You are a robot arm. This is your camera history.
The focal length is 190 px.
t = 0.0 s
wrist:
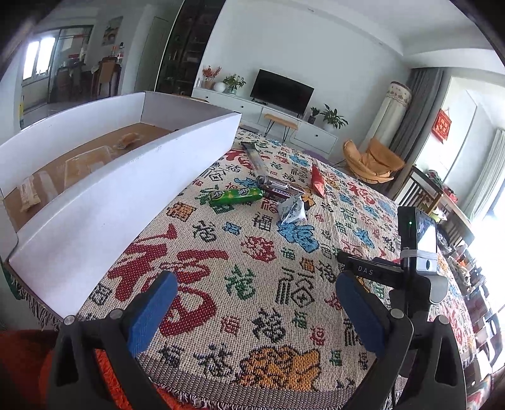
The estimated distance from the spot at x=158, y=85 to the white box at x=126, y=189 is 3.6 meters.
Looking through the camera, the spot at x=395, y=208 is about 0.6 meters away.
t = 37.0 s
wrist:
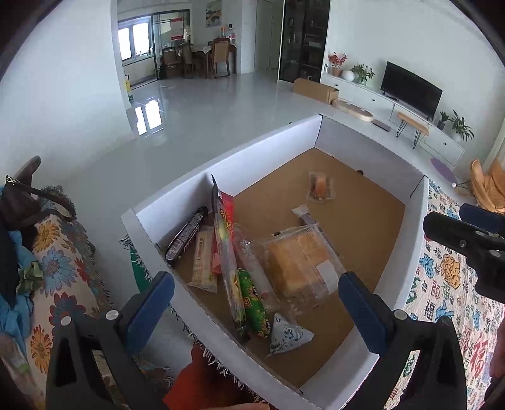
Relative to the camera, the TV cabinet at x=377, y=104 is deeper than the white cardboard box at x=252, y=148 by 1.6 meters.
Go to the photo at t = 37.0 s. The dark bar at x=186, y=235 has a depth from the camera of 0.3 meters.
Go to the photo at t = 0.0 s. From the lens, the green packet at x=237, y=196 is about 0.3 meters away.
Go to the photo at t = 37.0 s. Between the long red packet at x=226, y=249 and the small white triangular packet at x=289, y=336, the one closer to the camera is the small white triangular packet.
